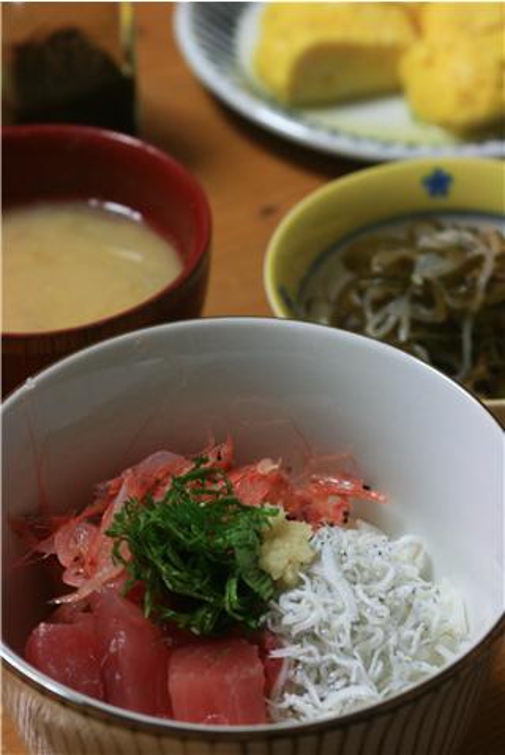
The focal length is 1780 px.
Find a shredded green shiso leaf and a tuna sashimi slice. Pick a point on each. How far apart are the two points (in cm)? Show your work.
Shredded green shiso leaf: at (196, 554), depth ~ 44.0 cm
Tuna sashimi slice: at (131, 656), depth ~ 43.0 cm
Difference across the image ~ 2.8 cm
Depth difference = 44.0 - 43.0 = 1.0 cm
Straight-line distance = sqrt(difference across the image**2 + depth difference**2) = sqrt(2.8**2 + 1.0**2) = 3.0 cm
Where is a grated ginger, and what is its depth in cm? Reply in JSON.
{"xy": [286, 550], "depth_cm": 44.5}
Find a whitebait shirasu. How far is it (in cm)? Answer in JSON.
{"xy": [360, 624], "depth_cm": 43.7}
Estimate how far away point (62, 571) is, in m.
0.47
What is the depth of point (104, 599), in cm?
44.1
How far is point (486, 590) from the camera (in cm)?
45.2
